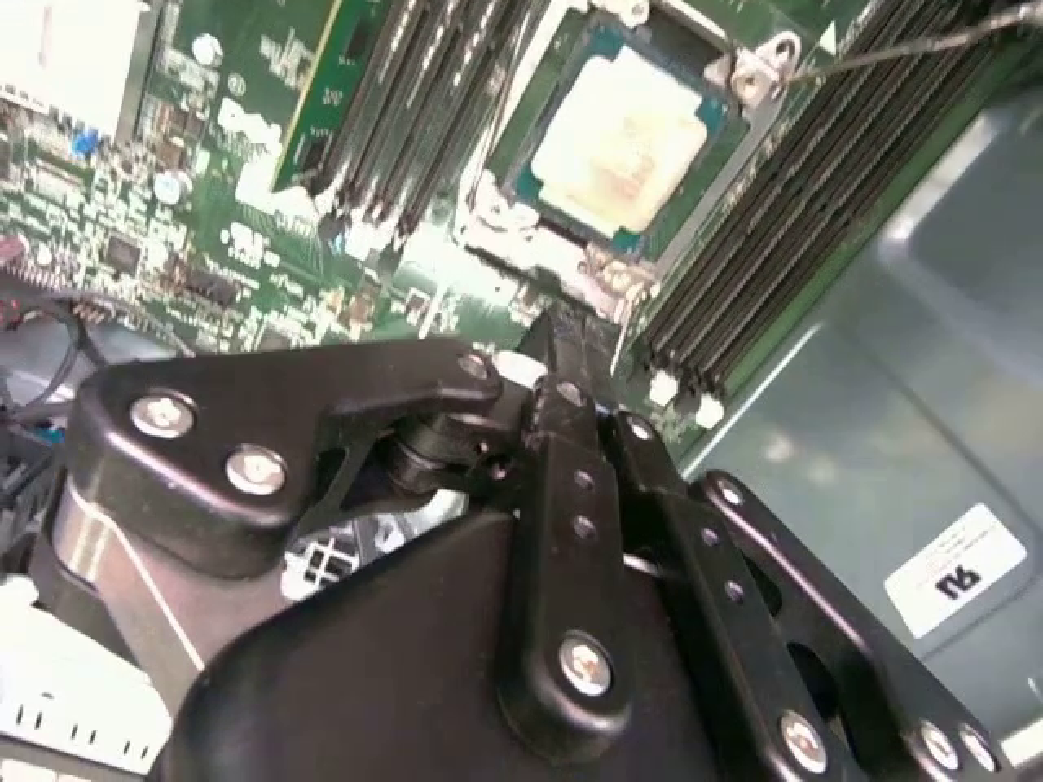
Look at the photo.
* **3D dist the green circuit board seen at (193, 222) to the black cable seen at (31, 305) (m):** 0.068
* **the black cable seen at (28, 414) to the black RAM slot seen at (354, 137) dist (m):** 0.157
